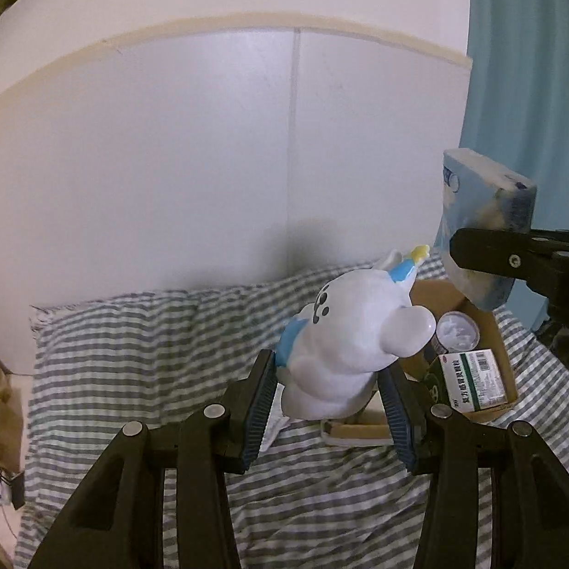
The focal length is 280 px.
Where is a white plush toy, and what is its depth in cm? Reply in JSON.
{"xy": [361, 323], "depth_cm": 9.9}
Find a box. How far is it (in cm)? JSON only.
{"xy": [440, 297], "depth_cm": 36.4}
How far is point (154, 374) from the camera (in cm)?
34.1
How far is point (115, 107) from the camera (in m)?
0.25
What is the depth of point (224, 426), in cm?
7.1
